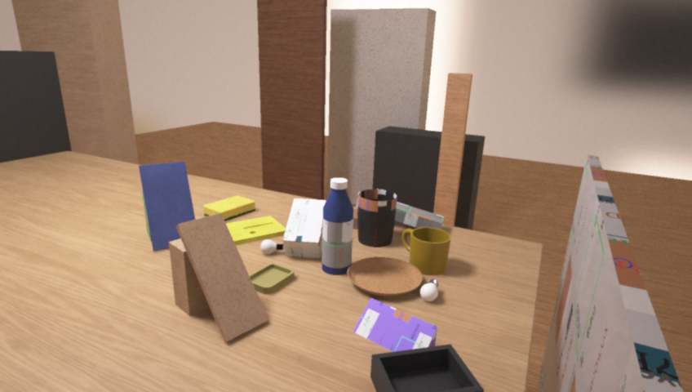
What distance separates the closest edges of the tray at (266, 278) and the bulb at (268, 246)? Approximately 56 millimetres
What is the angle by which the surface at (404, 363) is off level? Approximately 90°
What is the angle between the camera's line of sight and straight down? Approximately 72°
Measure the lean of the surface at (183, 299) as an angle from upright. Approximately 0°
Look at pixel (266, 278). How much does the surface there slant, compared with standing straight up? Approximately 90°
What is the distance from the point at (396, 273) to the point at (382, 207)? Approximately 150 millimetres
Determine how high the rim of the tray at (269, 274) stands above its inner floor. Approximately 8 millimetres
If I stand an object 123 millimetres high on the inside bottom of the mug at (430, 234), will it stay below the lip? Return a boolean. False
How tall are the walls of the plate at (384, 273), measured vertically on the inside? Approximately 12 millimetres
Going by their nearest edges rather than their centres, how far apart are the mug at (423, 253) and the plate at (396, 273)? Approximately 7 millimetres
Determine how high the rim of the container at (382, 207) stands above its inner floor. Approximately 103 millimetres
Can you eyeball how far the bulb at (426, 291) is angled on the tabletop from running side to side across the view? Approximately 65°
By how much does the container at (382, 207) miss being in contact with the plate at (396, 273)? Approximately 76 millimetres
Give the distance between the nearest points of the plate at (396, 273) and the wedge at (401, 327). Approximately 53 millimetres
